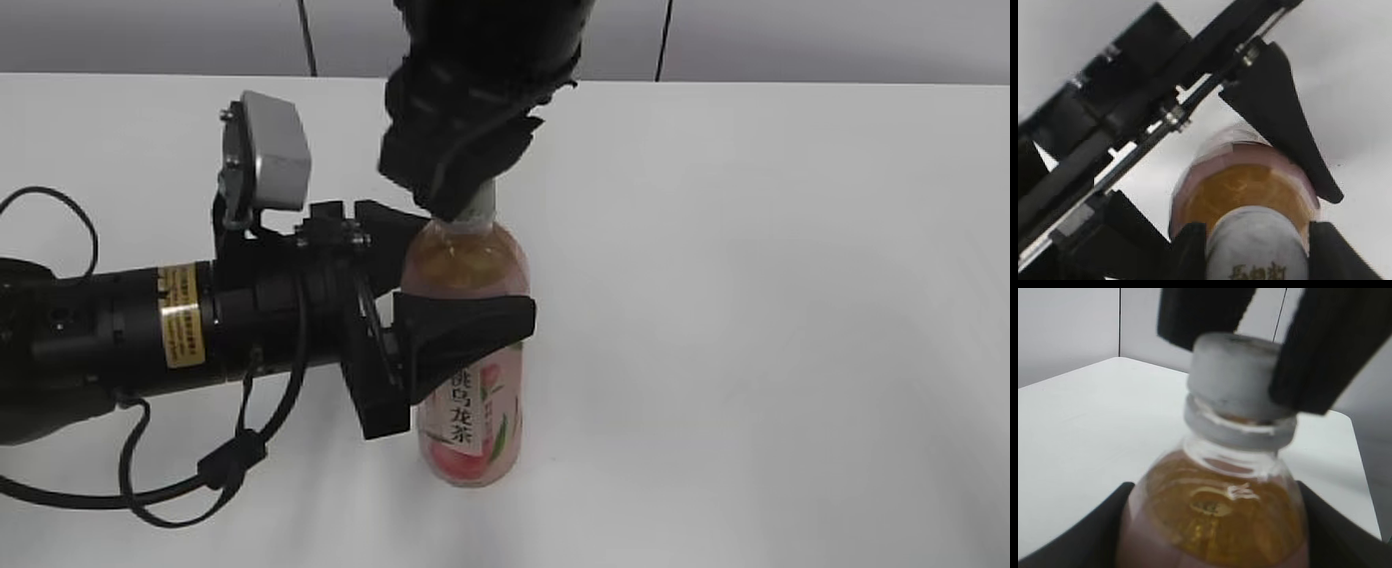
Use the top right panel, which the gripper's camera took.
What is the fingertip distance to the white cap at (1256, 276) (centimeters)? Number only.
0.8

